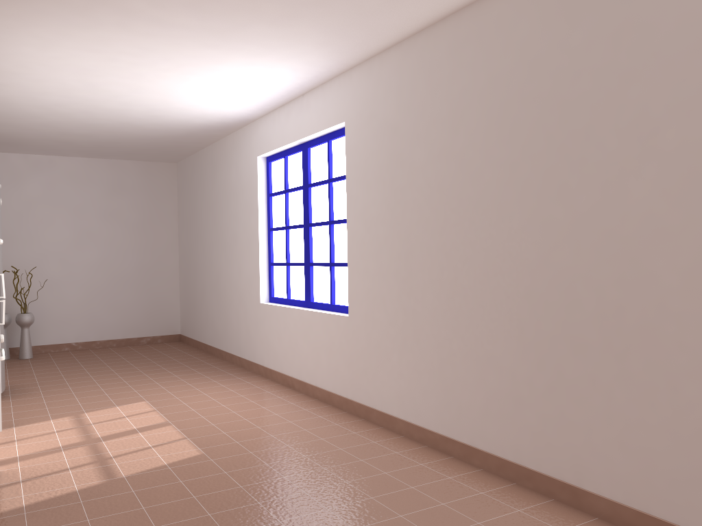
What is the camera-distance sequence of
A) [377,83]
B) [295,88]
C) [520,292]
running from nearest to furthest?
[520,292]
[377,83]
[295,88]

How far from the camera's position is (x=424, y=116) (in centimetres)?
364

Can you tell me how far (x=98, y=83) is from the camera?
460 centimetres

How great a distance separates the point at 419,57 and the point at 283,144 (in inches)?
79.4

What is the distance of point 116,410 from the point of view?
4.67 metres

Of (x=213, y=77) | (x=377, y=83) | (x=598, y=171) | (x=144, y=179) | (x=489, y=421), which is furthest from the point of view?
(x=144, y=179)

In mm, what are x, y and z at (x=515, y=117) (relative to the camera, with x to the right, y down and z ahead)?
(816, -721, 3008)

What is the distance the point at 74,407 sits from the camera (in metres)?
4.78

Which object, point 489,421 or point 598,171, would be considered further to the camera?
point 489,421

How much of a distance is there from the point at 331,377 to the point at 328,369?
0.22 feet

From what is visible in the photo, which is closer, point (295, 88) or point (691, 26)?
point (691, 26)

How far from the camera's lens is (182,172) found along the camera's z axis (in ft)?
27.2

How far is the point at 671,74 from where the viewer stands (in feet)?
7.61

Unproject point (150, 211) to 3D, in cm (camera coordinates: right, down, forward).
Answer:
(-275, -71, 833)

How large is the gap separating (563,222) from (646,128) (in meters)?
0.54

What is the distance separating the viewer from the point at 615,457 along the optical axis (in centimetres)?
257

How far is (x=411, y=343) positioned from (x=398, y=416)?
0.51m

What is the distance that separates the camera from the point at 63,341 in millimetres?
7786

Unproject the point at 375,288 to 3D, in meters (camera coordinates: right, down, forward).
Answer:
(0.17, 0.18, 4.15)

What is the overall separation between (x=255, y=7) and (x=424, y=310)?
1.96m

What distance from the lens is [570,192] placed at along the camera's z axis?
8.98 feet

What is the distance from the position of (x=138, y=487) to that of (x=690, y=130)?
9.75 ft

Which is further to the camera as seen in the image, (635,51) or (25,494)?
(25,494)
